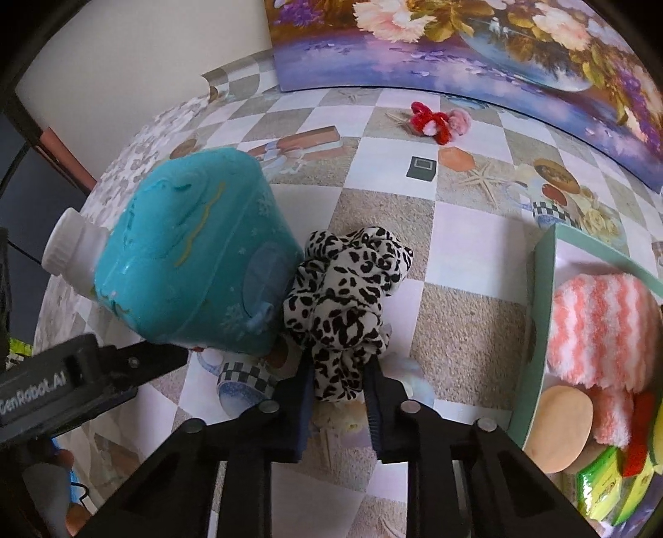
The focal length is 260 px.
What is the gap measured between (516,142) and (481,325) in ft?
0.610

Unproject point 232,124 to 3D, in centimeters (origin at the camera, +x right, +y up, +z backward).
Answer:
(-13.2, 21.3, -25.3)

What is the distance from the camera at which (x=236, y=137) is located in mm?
235

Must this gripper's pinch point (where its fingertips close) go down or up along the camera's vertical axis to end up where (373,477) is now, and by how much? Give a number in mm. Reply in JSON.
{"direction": "down", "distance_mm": 61}

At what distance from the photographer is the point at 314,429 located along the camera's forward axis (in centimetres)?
12.1

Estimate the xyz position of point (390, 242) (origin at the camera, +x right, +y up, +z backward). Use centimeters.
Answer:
(2.7, 2.5, -12.4)

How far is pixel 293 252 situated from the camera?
0.432 ft

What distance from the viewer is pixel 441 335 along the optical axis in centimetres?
12.6

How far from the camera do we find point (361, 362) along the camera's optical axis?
0.348ft

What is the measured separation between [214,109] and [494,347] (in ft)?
1.533

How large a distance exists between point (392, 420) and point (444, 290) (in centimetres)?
8.5

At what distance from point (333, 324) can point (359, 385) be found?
0.103 ft

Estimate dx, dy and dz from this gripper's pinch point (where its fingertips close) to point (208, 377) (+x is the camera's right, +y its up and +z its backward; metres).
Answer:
(-0.084, -0.019, -0.014)

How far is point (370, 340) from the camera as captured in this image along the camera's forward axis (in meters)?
0.105

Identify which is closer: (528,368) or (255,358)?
(528,368)

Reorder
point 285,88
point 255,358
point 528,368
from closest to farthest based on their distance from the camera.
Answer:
1. point 528,368
2. point 255,358
3. point 285,88

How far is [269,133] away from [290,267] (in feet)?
0.609

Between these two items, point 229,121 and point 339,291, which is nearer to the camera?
point 339,291

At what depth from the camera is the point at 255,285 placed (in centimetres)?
10.1

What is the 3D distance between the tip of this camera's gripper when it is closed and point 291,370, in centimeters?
2.8

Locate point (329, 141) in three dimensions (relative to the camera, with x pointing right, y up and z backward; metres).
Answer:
(-0.006, 0.133, -0.197)

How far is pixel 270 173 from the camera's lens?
196 mm

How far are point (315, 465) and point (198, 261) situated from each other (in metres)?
0.116

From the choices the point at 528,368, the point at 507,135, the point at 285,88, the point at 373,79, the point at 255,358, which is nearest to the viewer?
the point at 528,368

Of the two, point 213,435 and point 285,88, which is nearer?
point 213,435

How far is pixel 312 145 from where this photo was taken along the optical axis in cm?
19.9

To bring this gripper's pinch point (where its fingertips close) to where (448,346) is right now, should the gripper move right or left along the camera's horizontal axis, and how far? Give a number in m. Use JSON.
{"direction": "right", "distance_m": 0.058}
